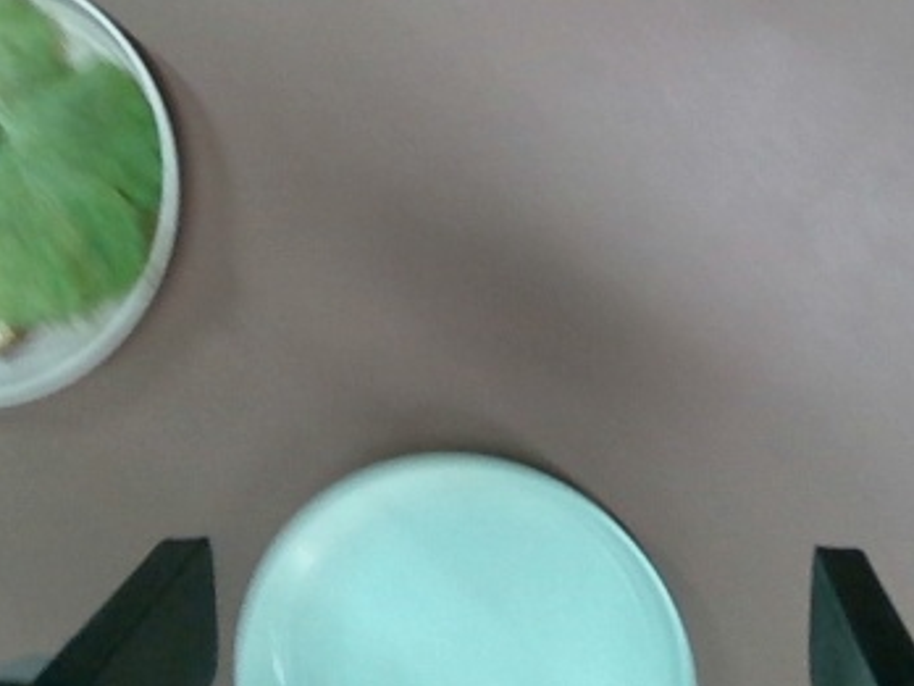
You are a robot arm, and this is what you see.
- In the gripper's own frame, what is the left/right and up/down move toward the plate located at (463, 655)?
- In the tool frame, pointing the fingers straight at the plate located at (463, 655) calls for a shift of 4.3 centimeters left and 17.5 centimeters down.
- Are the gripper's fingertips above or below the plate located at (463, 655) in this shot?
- In the shot, the gripper's fingertips are above the plate located at (463, 655).
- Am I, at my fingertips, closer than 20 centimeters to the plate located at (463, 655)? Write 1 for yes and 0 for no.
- 0
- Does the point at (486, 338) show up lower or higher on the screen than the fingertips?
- In the image, the point at (486, 338) appears higher than the fingertips.
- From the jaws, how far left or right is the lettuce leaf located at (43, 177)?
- The left/right gap between the gripper fingers and the lettuce leaf located at (43, 177) measures 22.7 centimeters left.
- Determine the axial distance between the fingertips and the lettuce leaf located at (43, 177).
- The approach-axis offset between the TCP and the lettuce leaf located at (43, 177) is 29.0 centimeters.
